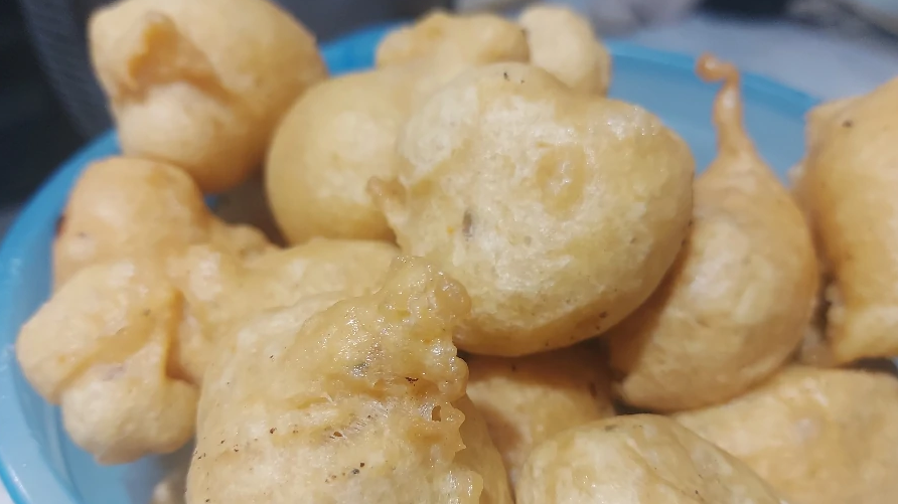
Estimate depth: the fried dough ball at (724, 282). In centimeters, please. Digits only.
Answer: 21.5
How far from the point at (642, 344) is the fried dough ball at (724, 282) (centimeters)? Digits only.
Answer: 2.0
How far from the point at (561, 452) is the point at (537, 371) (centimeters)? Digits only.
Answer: 3.0
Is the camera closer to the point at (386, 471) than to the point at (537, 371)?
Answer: Yes.
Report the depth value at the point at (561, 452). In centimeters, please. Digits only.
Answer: 19.8
